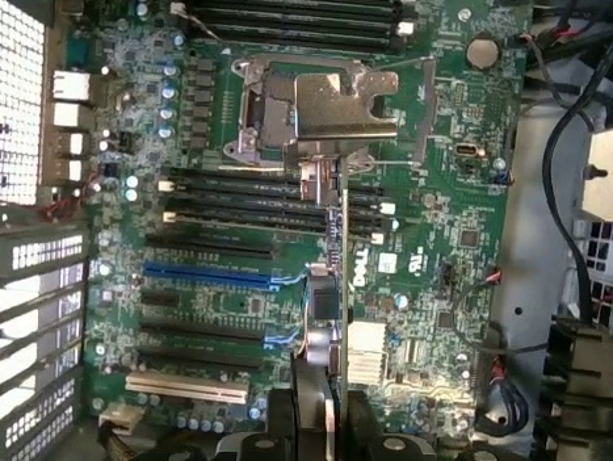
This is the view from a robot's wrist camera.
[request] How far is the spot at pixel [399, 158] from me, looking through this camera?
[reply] It's roughly 352 mm from the lens.
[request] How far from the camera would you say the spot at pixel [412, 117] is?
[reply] Somewhere near 350 mm.
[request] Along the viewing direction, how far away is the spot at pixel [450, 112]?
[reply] It's about 350 mm away.
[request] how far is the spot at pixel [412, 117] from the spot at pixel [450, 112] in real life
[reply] 25 mm
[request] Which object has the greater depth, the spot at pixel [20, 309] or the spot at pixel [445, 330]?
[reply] The spot at pixel [445, 330] is further.
